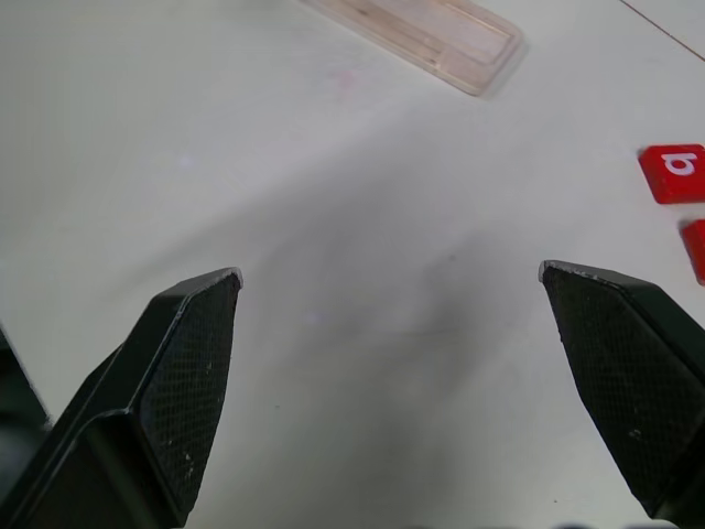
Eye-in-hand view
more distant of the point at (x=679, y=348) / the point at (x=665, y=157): The point at (x=665, y=157)
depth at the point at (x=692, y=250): 0.21 metres
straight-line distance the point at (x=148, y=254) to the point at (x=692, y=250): 0.26 metres
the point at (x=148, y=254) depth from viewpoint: 0.19 metres
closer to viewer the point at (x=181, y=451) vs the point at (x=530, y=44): The point at (x=181, y=451)
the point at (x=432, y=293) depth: 0.19 metres
